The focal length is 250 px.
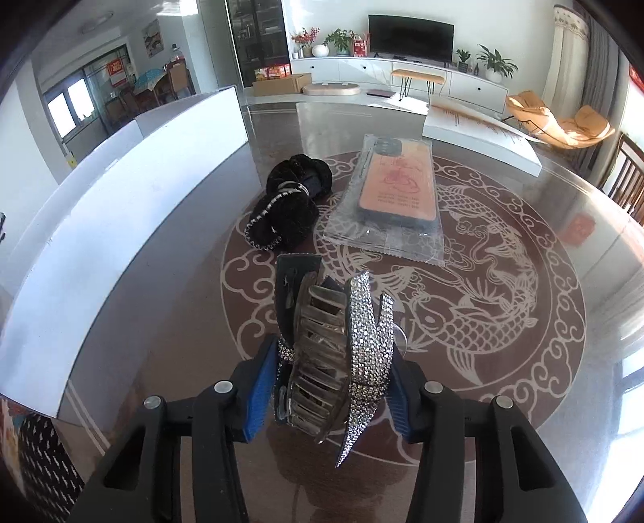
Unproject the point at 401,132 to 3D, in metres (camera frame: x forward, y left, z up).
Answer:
(0.327, -0.118, 0.223)

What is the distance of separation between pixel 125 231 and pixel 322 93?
258.2 centimetres

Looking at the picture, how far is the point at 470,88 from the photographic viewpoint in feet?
5.226

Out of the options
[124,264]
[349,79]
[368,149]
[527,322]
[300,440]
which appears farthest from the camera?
[349,79]

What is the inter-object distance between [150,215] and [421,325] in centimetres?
29.4

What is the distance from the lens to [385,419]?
12.6 cm

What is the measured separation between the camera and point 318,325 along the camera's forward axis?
0.107 meters

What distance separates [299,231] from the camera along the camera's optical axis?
0.182m

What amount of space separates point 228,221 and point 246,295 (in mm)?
94

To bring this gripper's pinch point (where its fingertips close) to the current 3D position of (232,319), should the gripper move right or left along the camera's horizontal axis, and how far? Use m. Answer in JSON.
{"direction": "left", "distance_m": 0.070}

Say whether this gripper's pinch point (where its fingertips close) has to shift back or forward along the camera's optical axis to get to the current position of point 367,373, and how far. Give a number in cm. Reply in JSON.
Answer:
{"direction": "back", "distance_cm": 3.8}

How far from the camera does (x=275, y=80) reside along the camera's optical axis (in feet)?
6.869

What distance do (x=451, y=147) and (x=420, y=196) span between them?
174mm

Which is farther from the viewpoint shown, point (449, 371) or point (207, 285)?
point (207, 285)

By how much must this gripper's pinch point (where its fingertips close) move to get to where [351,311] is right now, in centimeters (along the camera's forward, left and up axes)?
(-2.9, -0.9, 2.2)

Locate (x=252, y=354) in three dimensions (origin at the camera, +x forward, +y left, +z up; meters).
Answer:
(0.156, 0.049, -0.052)

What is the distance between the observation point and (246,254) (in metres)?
0.206

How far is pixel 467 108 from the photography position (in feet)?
0.965

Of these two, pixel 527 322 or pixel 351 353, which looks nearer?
pixel 351 353

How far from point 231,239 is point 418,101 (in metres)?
2.540

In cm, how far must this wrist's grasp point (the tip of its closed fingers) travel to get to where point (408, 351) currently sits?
5.7

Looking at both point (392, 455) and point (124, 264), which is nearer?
point (392, 455)

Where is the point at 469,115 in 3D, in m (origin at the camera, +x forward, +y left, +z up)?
(0.309, -0.249, 0.279)

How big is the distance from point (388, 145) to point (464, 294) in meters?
0.212

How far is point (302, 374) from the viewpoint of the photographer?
0.348 ft

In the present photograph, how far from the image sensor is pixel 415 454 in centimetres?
11.1

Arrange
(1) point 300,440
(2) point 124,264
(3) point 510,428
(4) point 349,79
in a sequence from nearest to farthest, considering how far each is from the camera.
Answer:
(3) point 510,428 < (1) point 300,440 < (2) point 124,264 < (4) point 349,79
